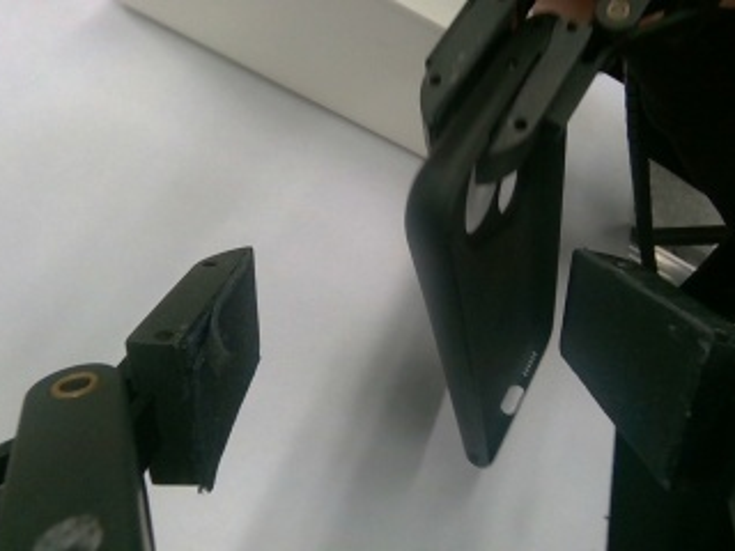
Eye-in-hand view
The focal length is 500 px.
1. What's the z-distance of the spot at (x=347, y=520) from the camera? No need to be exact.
Depth: 9 in.
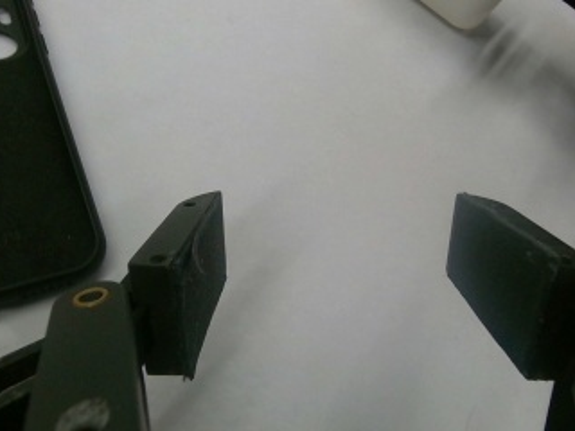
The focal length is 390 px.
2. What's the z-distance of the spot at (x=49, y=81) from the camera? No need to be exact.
Depth: 7 in.
